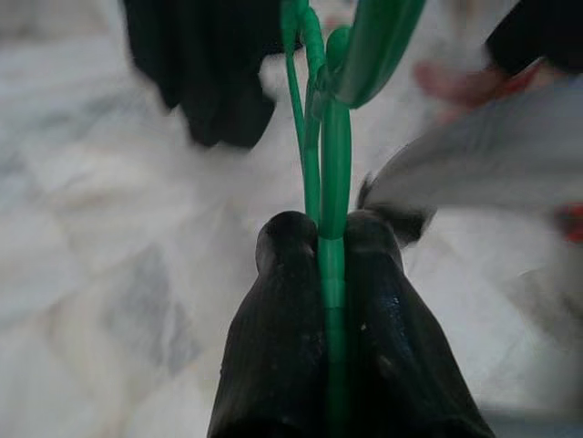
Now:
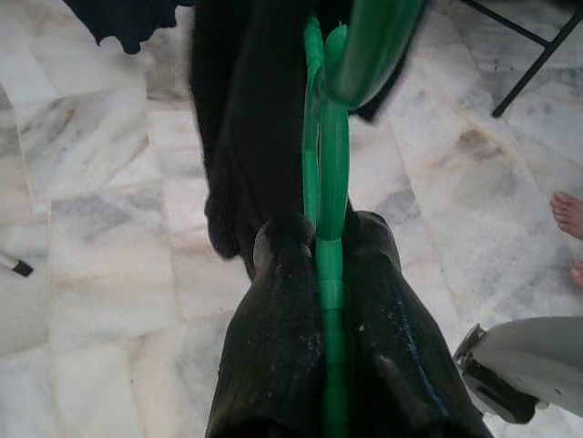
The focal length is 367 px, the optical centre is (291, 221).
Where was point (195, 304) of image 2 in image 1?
[103, 256]
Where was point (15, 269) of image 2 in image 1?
out of view
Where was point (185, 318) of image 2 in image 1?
[97, 273]
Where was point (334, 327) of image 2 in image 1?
on the gripper
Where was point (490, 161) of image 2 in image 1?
hidden
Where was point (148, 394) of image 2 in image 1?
[82, 357]
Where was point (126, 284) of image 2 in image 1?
[13, 260]
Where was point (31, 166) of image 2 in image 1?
out of view
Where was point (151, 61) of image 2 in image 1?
out of view
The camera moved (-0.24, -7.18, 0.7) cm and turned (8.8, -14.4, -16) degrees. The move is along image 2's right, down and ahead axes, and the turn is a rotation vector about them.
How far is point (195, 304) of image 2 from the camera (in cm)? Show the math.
Match in image 1: (103, 256)
Lens distortion: small
With the camera's turn undone = (103, 256) rotated by (-8.8, 14.4, 16) degrees = (196, 270)
Disparity in y = 270 − 304 = -34 px
Pixels from centre = 270 − 221 = 49 px
Depth = (focal length × move down − pixels from centre × move ahead) ÷ disparity = (367 × (-7.18) − 49 × 0.7) ÷ (-34) = (-2635.06 − 34.3) ÷ (-34) = -2669.36 ÷ (-34) = 78.5 cm
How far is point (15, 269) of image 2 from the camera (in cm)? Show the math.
Match in image 1: out of view, so can't triangulate
Estimated depth ≈ 75.0 cm
